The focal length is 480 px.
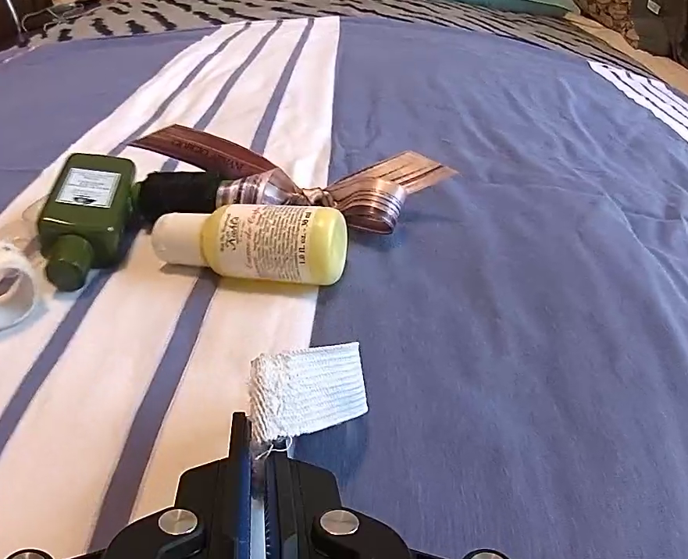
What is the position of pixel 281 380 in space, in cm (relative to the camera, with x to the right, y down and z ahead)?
(-1.4, 2.3, 10.9)

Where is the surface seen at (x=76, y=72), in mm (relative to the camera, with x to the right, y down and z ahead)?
(-328, -275, 507)

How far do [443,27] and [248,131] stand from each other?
23.08 inches

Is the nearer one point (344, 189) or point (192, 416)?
point (192, 416)

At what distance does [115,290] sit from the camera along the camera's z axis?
19.1cm

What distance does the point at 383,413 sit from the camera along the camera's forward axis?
0.146 m

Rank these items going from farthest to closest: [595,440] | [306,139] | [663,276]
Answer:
1. [306,139]
2. [663,276]
3. [595,440]

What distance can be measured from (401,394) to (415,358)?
0.017m

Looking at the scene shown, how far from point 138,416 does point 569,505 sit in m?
0.138

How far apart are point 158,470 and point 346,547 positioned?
0.078 meters

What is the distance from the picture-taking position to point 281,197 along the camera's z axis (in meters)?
0.215

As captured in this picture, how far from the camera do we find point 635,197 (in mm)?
310

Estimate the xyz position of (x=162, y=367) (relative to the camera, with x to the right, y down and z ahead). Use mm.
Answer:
(-63, 30, 156)

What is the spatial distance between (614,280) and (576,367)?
0.069 meters

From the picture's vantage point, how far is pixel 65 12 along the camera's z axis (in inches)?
53.19

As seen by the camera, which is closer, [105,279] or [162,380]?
[162,380]

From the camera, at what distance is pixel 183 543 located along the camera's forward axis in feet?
0.217

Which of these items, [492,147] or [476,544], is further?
[492,147]

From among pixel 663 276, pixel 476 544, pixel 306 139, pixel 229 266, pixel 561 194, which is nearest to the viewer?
pixel 476 544

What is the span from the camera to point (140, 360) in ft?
0.521

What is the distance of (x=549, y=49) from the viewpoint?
2.422 ft

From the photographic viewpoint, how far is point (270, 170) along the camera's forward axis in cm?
22.4

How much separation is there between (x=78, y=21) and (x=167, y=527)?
4.128 ft
